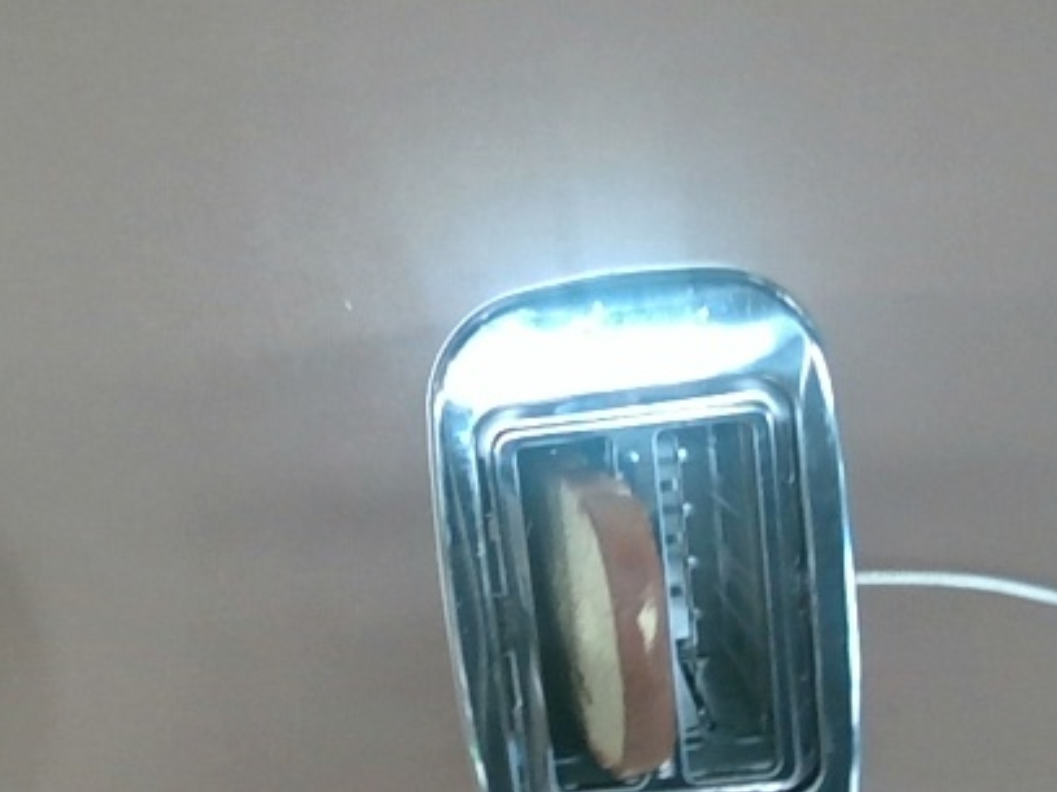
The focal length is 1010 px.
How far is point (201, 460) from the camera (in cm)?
56.4
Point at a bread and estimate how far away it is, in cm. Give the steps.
Pixel: (606, 564)
Opposite edges: (592, 472), (632, 776)
Apparent span = √((632 − 592)² + (776 − 472)²) = 307 px
Physical span ≈ 10.8 cm
Depth = focal length × physical span / apparent span = 1010 × 10.8 / 307 = 35.5 cm
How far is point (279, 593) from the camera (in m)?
0.575
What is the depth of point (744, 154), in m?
0.526
